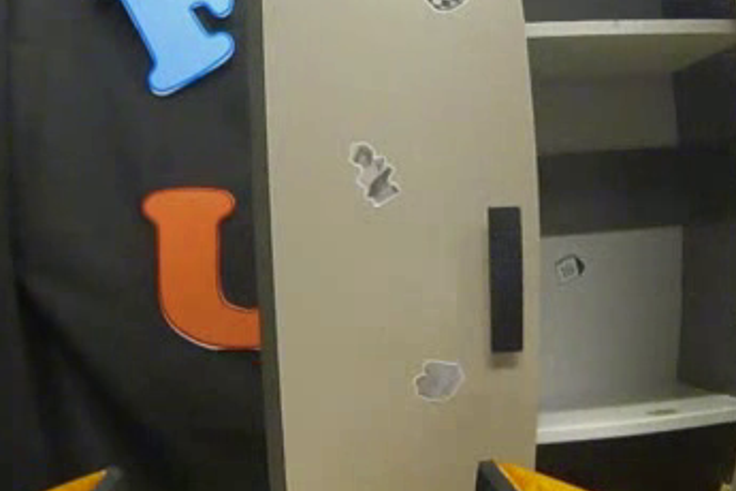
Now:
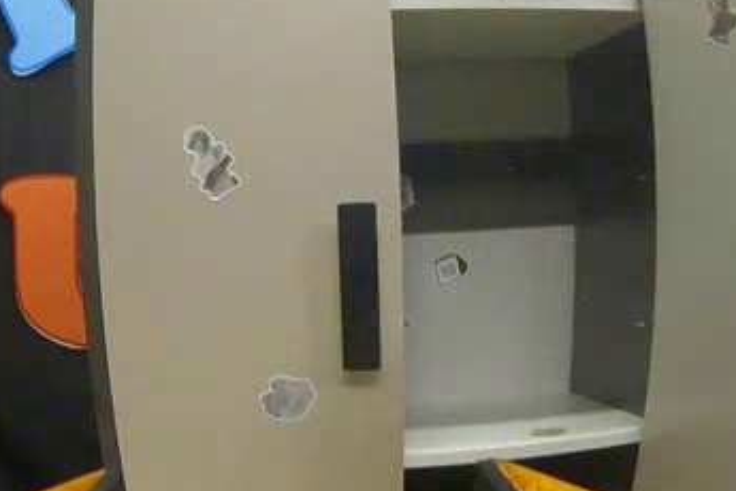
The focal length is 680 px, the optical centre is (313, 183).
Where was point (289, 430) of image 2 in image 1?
[438, 409]
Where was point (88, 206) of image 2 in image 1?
[260, 213]
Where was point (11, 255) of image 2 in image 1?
[154, 262]
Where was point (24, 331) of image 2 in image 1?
[165, 333]
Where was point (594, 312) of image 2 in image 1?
[698, 305]
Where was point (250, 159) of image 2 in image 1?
[408, 170]
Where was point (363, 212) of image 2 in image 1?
[510, 215]
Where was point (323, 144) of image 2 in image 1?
[469, 156]
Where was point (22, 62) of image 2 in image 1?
[162, 83]
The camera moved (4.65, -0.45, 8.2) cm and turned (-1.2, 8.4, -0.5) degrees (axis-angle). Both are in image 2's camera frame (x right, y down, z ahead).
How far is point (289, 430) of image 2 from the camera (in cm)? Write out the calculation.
Same point in image 1: (438, 409)
Lens distortion: too large to triangulate
Depth by eye ≈ 54.0 cm
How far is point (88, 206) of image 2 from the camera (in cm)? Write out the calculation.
Same point in image 1: (260, 213)
Lens distortion: too large to triangulate
Depth by eye ≈ 53.2 cm
